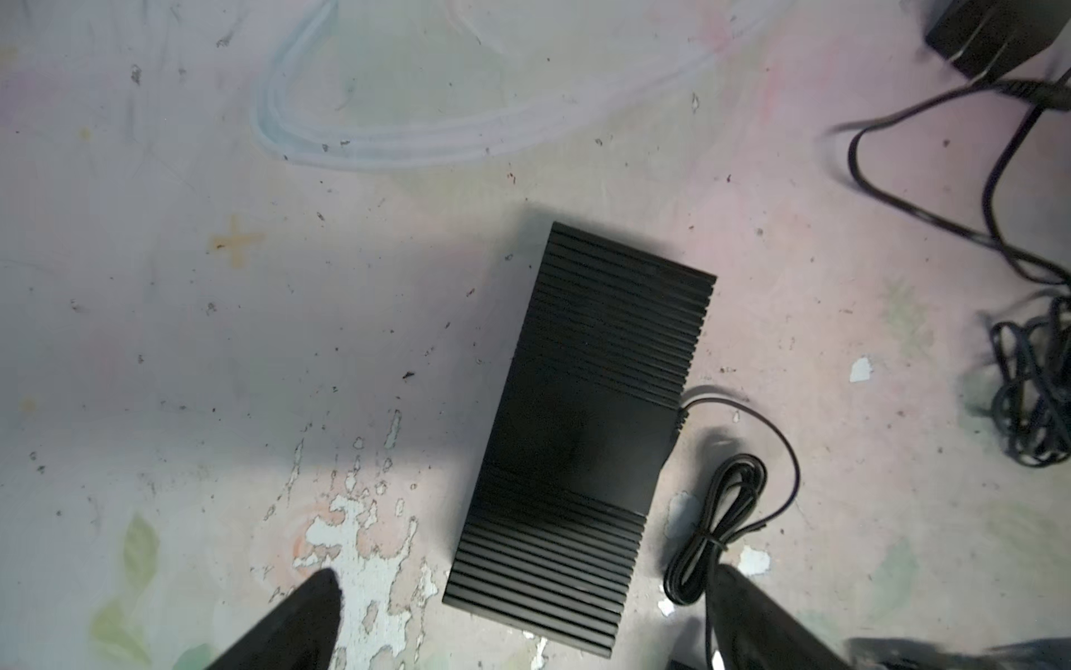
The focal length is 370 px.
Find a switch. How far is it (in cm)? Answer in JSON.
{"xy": [579, 441], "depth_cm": 14.1}
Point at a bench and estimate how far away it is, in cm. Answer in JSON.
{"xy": [232, 324], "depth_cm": 16.9}
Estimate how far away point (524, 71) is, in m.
0.173
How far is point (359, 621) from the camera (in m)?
0.165
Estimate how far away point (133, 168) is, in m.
0.171
